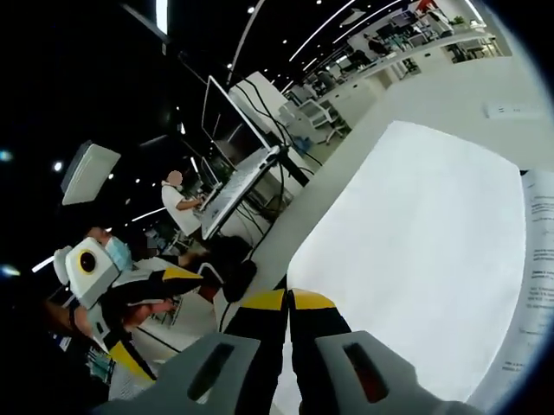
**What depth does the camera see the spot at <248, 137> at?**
40.7 centimeters

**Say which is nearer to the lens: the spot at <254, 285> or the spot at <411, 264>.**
The spot at <411, 264>

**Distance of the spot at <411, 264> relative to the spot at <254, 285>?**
26.4 centimeters

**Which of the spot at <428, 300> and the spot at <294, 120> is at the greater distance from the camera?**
The spot at <294, 120>

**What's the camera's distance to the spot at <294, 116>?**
325.4 centimeters

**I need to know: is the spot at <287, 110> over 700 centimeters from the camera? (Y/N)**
N

